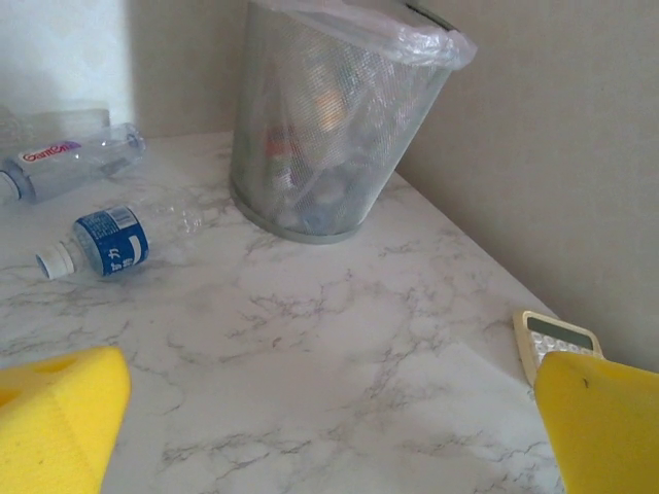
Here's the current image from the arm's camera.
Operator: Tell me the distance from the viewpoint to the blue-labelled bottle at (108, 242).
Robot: 15.1 inches
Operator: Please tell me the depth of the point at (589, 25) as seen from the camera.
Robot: 21.2 inches
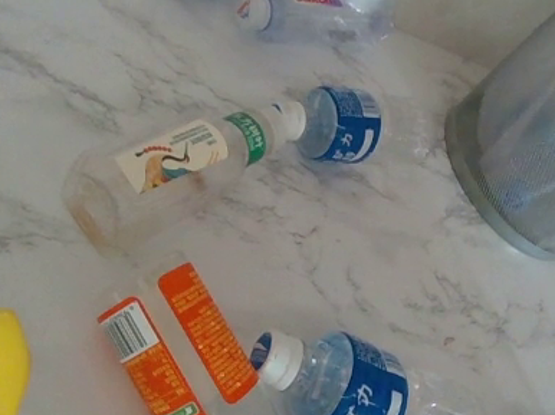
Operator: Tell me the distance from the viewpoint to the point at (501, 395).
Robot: 18.7 inches
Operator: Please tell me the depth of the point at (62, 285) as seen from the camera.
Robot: 13.2 inches
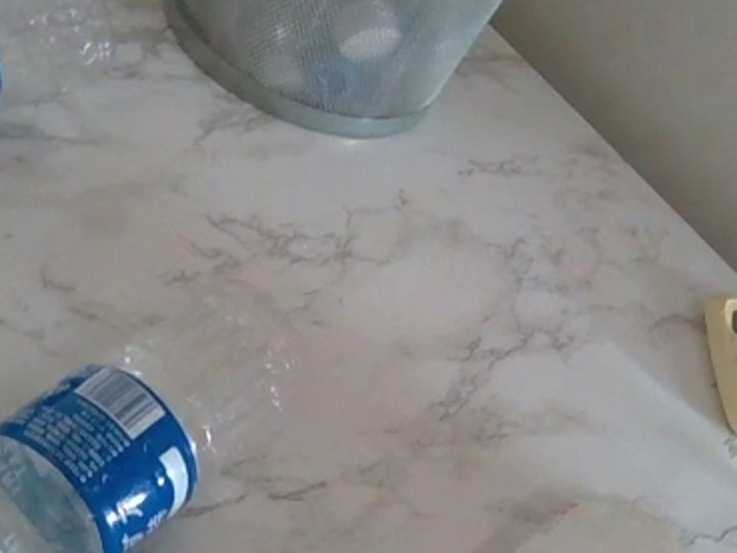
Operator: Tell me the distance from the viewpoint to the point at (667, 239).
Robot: 25.2 inches
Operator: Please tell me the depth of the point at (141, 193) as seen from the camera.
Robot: 17.0 inches
